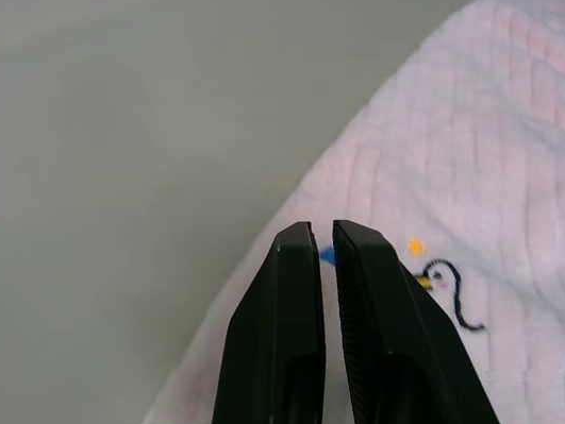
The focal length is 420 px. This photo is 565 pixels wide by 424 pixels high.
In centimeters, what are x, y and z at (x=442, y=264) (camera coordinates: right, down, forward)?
(5.6, 1.8, 14.9)

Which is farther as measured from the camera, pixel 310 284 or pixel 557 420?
pixel 557 420

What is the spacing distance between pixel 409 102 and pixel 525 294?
0.11 metres

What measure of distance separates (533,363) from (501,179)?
0.271 feet

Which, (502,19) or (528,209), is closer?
(528,209)

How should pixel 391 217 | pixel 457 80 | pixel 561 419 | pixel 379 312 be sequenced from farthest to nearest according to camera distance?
pixel 457 80
pixel 391 217
pixel 561 419
pixel 379 312

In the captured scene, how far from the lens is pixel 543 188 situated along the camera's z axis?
0.580 ft

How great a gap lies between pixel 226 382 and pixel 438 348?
0.03 m

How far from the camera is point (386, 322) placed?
0.211 ft

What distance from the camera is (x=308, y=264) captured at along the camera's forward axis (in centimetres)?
7.5

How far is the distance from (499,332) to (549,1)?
27.5 cm

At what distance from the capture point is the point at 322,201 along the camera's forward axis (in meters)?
0.17

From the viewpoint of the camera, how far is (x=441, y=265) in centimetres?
14.9

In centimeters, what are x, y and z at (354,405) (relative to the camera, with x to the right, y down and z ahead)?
(1.3, 3.6, 7.9)

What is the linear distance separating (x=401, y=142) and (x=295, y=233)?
0.12 meters

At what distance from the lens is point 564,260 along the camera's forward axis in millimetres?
161

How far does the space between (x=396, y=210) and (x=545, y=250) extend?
0.195 ft

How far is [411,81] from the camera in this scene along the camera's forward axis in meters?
0.23

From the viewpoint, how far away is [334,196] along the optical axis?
16.7cm

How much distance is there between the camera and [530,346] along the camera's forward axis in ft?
0.43

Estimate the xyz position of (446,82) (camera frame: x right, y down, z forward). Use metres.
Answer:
(0.089, -0.071, 0.227)

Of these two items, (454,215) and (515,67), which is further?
(515,67)

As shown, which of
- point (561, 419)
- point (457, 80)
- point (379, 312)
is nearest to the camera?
point (379, 312)
